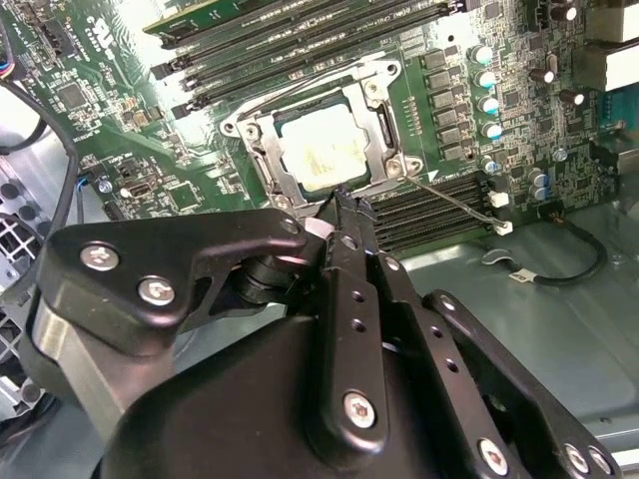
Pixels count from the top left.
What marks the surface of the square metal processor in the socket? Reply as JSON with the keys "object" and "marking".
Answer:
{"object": "processor", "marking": "uneven yellowish blotches"}
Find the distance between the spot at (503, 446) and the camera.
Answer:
67mm
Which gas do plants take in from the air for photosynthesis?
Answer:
Carbon dioxide
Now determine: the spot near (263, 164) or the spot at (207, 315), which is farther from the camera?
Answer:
The spot near (263, 164)
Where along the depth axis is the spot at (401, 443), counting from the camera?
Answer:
68mm
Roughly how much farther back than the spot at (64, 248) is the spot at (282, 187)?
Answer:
166mm
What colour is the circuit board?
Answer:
The circuit board is green.
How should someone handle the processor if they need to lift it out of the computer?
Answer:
Release the socket's levers first, then hold the processor by its edges and lift it straight up without touching the contacts.
